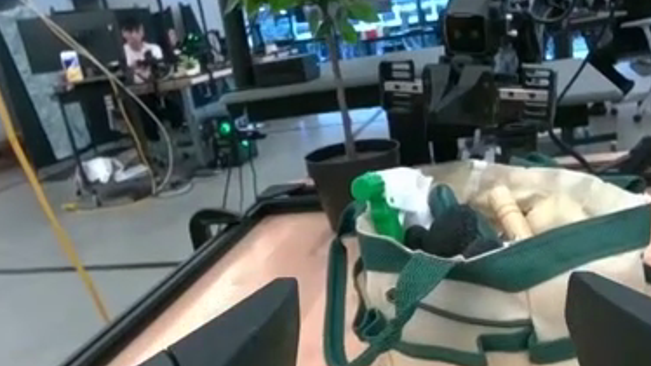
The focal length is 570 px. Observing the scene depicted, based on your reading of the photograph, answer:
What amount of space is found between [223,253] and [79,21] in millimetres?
4492

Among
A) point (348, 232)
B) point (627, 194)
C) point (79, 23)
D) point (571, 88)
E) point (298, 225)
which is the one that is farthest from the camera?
point (79, 23)

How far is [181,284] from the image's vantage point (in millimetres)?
621

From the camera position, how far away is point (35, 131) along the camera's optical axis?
200.10 inches

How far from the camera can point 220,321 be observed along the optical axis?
0.09 metres

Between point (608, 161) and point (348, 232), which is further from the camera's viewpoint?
point (608, 161)

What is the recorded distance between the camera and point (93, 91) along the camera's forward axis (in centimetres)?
485.8

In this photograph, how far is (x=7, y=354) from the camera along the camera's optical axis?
2.42 meters

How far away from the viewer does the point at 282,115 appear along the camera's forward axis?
1.19m

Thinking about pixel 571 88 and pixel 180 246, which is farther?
pixel 180 246

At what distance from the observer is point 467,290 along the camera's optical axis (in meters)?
0.24

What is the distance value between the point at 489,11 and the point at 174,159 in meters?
4.61

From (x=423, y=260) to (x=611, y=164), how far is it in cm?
55.5

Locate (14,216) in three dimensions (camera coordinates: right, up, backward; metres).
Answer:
(-2.453, -0.273, -4.679)

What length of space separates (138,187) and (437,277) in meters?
4.80

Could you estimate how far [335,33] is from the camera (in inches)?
24.44

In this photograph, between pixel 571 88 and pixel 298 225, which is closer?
pixel 298 225

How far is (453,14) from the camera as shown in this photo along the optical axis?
1.790ft

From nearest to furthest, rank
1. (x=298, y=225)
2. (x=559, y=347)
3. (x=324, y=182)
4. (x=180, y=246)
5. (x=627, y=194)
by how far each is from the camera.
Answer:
(x=559, y=347) < (x=627, y=194) < (x=324, y=182) < (x=298, y=225) < (x=180, y=246)

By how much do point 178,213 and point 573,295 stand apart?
4.15m

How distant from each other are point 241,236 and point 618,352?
0.69 metres

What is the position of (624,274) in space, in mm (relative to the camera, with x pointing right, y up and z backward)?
(134, -41, -240)

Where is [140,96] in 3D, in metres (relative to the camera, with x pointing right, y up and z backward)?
(-1.510, 0.706, -4.796)
